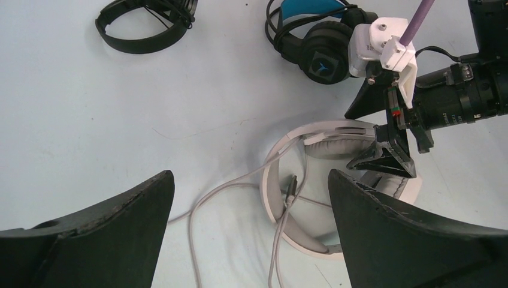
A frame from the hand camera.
Would the horizontal pixel coordinate of the centre be smaller than that of the straddled ear cup near column 342, row 148?
Answer: yes
Pulling the straddled ear cup near column 342, row 148 to centre it in the picture: is the leading edge its right or left side?
Answer: left
